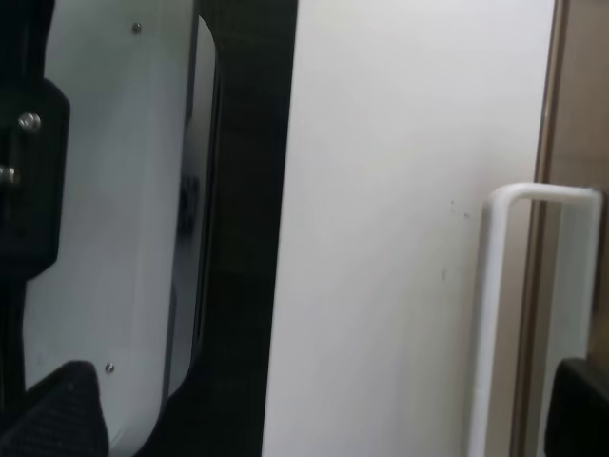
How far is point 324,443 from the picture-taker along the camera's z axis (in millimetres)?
330

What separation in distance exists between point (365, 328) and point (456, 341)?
5.3cm

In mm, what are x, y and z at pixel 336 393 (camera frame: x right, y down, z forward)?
(19, 92, 330)

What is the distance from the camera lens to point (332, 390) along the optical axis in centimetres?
33.0

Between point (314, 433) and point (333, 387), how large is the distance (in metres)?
0.028

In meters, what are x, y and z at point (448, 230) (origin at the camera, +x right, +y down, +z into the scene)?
(0.085, -0.001, 0.332)

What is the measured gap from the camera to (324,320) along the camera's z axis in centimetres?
32.9

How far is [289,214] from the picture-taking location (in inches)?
12.89

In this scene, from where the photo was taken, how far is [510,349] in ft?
1.086

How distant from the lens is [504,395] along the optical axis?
331mm

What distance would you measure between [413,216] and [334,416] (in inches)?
4.86

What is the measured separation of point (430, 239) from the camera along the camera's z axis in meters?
0.331

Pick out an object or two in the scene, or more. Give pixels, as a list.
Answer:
- white loop handle (503, 314)

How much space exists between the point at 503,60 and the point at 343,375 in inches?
8.00

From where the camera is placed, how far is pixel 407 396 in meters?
0.332
